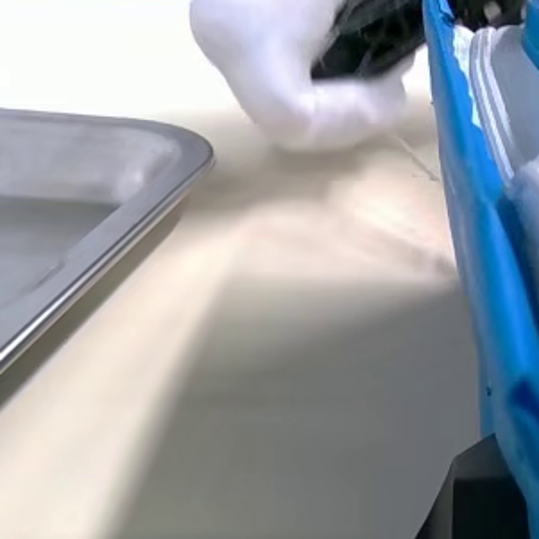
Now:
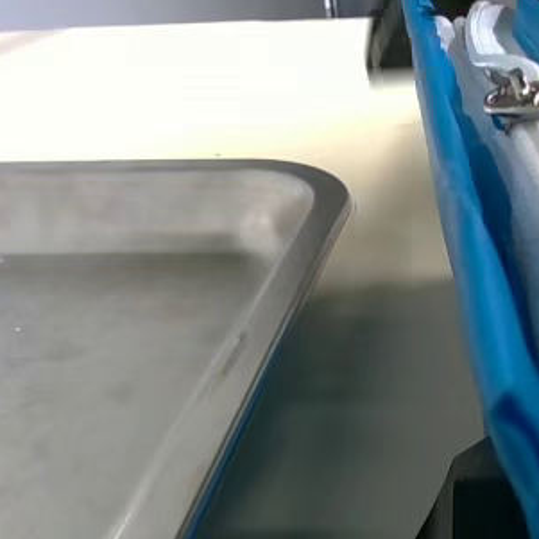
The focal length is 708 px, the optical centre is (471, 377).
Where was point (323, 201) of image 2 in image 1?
[188, 159]
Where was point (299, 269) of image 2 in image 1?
[142, 214]
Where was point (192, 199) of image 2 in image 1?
[71, 149]
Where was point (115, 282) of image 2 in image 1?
out of view
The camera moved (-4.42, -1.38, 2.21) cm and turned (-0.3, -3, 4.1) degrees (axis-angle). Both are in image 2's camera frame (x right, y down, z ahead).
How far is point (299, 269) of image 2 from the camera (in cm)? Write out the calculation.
Match in image 1: (142, 214)
Lens distortion: small
Without the rotation = (142, 214) rotated by (0.3, 3, -4.1) degrees = (175, 236)
Disparity in x = 175 − 299 = -124 px
Pixels from centre = 175 − 471 = -296 px
Depth = (focal length × move right − pixels from centre × move ahead) ÷ disparity = (708 × (-4.42) − (-296) × 2.21) ÷ (-124) = (-3129.36 − (-654.16)) ÷ (-124) = -2475.2 ÷ (-124) = 20.0 cm
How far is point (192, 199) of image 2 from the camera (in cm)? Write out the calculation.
Match in image 1: (71, 149)
Lens distortion: too large to triangulate
Estimated depth ≈ 24.6 cm
